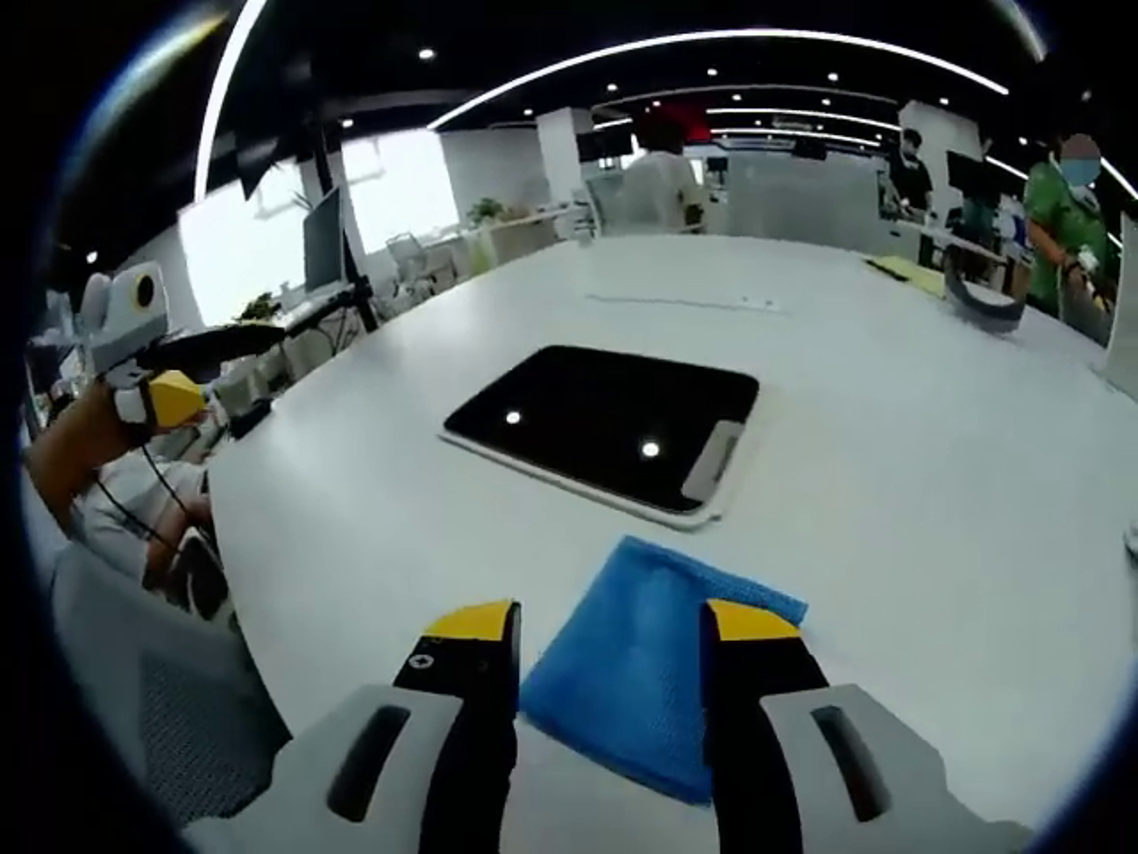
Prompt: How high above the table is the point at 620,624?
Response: 2.8 centimetres

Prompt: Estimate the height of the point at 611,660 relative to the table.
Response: 2.9 centimetres

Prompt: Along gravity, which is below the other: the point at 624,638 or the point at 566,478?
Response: the point at 566,478

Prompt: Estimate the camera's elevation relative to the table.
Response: 16.2 centimetres

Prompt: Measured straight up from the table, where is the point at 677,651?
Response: 2.8 centimetres

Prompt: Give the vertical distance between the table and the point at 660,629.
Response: 2.8 centimetres

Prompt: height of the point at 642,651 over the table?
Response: 2.8 centimetres

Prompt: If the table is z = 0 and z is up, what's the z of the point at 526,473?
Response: 0.0 centimetres

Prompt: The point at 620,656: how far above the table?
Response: 2.9 centimetres

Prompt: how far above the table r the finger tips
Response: 4.0 centimetres

